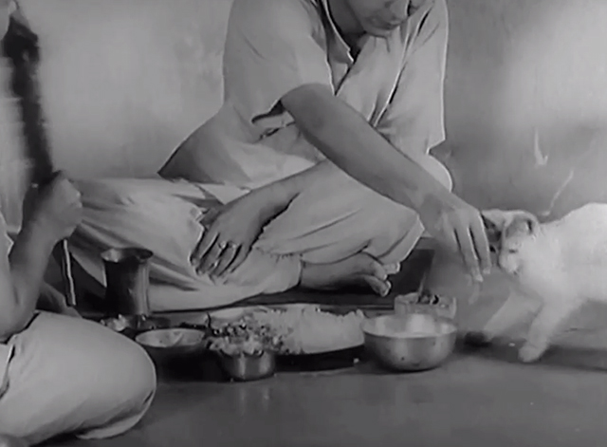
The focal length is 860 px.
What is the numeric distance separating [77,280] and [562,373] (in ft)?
3.55

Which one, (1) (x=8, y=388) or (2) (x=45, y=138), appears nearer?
(1) (x=8, y=388)

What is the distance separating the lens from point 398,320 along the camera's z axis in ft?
6.34

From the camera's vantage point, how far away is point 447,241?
182 centimetres

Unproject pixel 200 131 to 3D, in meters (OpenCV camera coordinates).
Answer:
(-0.22, -0.20, 1.87)

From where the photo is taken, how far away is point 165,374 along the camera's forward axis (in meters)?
1.92

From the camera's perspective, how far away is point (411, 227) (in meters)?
1.84

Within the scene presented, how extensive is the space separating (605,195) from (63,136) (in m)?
1.18

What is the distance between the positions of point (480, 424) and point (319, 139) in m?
0.67

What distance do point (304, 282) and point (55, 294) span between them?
21.7 inches

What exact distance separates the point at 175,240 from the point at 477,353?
28.5 inches

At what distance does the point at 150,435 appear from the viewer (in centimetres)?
172

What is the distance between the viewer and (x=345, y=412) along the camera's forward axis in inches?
69.5

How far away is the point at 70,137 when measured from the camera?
187 cm

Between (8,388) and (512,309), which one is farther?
(512,309)

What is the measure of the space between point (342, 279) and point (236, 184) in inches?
12.6

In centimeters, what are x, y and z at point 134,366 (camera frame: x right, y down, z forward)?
(-34, 29, 172)

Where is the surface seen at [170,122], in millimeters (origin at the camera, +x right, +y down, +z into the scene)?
(-289, -218, 1862)

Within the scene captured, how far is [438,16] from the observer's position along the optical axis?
71.6 inches

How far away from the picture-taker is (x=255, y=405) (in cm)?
180
